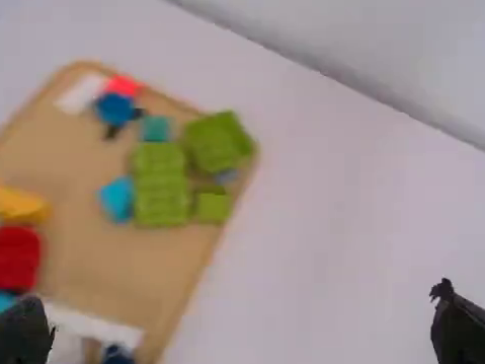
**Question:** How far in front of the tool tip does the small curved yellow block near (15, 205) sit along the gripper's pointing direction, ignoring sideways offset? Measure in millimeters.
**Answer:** 243

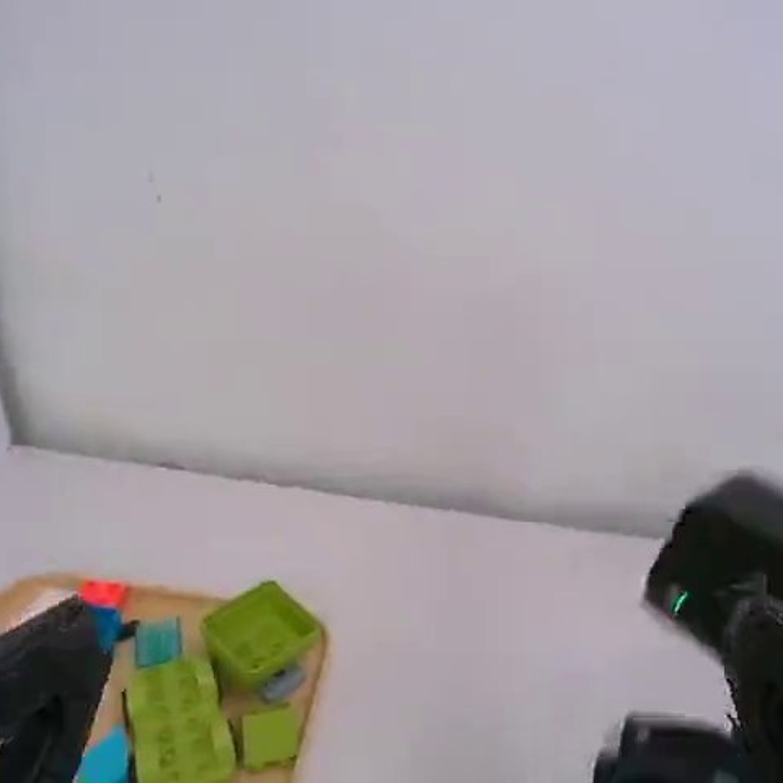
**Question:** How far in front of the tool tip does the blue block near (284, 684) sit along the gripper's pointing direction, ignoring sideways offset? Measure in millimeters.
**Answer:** 243

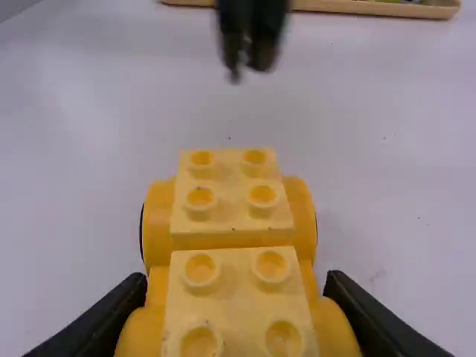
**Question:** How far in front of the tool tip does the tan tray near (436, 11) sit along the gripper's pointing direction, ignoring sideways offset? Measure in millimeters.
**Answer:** 331

